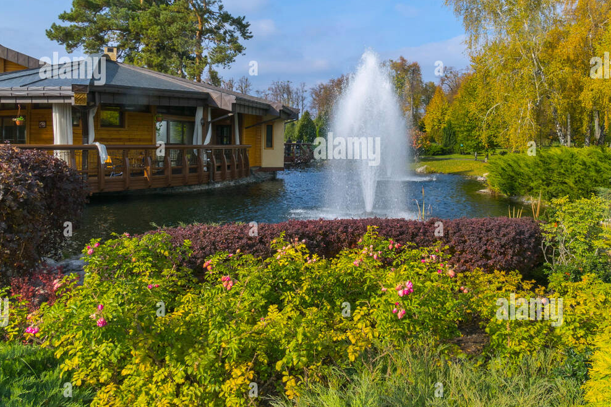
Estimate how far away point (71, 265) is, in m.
6.008
